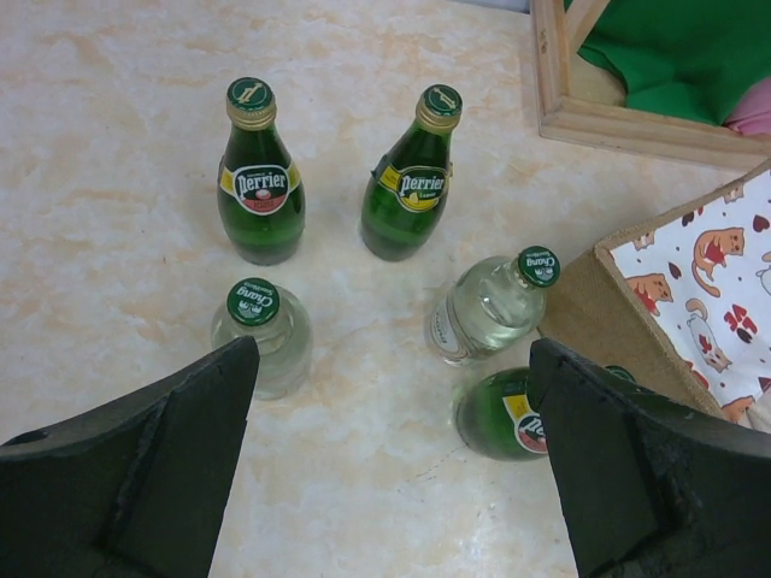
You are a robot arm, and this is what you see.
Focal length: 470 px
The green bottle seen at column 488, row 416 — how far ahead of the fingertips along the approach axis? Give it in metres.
The green bottle seen at column 488, row 416: 0.065 metres.
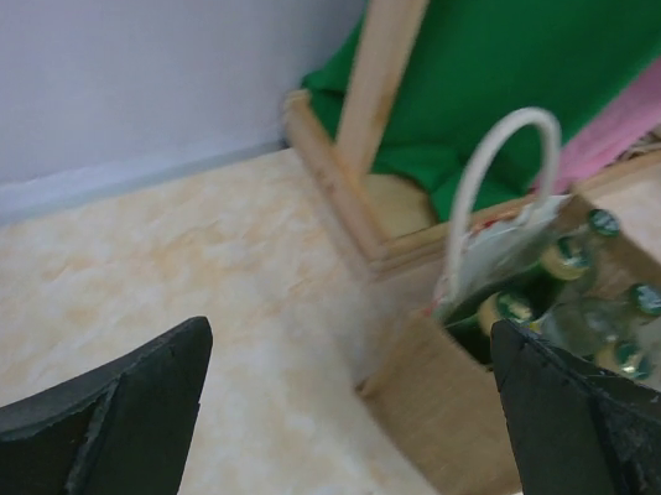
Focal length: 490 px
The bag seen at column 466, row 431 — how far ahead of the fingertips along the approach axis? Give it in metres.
The bag seen at column 466, row 431: 0.048 metres.
